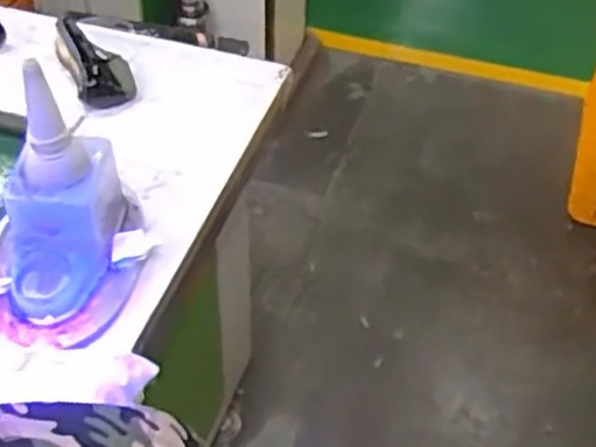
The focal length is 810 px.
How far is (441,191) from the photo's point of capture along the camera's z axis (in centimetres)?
223.0

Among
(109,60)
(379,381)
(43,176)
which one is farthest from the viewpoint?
(379,381)

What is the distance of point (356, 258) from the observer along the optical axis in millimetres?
2029

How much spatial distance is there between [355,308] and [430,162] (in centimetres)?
59.8

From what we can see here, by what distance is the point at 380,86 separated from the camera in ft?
8.250

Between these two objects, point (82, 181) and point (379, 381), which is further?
point (379, 381)

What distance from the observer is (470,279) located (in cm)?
203.5

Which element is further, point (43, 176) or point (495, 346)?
point (495, 346)

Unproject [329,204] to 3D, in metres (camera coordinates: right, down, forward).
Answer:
(0.083, -0.049, 2.140)

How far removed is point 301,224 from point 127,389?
1.271 meters

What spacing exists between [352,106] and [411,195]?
405 mm

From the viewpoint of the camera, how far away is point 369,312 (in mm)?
1899

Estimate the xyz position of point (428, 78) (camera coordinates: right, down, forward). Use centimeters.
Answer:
(41.0, -45.3, 256.5)

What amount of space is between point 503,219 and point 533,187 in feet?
0.500

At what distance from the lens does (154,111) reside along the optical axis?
3.979 ft

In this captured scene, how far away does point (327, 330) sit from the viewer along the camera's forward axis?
1.857 metres

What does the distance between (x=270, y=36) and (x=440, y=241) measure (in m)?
0.884

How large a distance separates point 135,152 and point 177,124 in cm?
8.0

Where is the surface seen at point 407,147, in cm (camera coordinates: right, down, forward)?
(31.5, -21.7, 234.3)

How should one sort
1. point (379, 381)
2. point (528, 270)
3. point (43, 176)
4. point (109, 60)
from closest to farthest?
point (43, 176) → point (109, 60) → point (379, 381) → point (528, 270)

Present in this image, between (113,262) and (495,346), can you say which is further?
(495,346)

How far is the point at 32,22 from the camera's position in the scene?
1375mm

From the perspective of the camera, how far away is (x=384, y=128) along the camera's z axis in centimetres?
238.9
